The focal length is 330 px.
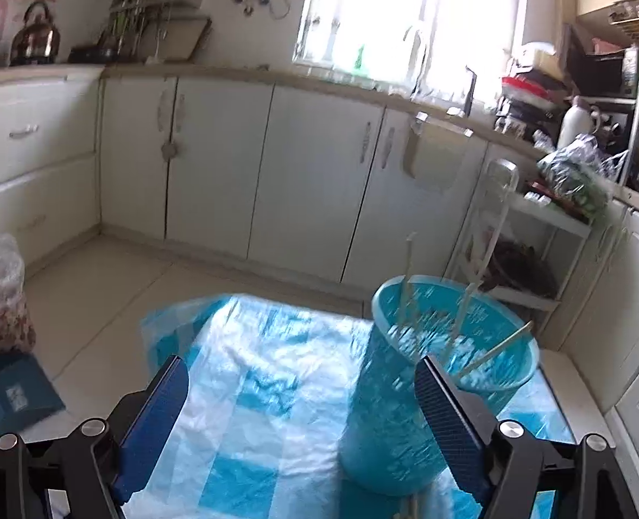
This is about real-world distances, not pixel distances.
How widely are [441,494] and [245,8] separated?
1917mm

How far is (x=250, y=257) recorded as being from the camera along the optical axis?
130.2cm

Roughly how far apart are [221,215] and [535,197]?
1.088 meters

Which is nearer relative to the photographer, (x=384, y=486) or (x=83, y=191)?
(x=384, y=486)

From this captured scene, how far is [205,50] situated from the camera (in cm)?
142.6

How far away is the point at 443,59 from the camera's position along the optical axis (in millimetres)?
1414

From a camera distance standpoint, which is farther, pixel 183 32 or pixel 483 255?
pixel 183 32

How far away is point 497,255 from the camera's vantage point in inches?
40.70

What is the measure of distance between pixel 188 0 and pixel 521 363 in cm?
194.6

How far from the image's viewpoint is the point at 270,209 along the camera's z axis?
3.953 feet

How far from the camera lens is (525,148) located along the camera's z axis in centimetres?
96.6

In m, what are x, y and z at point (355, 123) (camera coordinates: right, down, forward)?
(0.123, -0.447, 1.034)

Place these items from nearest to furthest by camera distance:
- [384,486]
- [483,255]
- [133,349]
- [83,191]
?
[384,486], [133,349], [483,255], [83,191]

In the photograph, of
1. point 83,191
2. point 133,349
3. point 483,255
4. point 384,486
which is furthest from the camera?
point 83,191

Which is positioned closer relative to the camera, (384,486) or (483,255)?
(384,486)

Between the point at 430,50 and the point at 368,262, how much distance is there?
1162 mm

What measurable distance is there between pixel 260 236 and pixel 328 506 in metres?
1.098

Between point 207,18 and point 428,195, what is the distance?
143.1cm

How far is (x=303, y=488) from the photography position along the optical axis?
23.6cm

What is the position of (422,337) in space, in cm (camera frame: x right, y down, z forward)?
(8.7, 6.5, 26.4)

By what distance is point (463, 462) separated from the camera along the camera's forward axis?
0.231ft

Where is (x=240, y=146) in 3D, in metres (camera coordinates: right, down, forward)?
(-0.273, -0.402, 1.112)

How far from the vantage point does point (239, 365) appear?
345mm
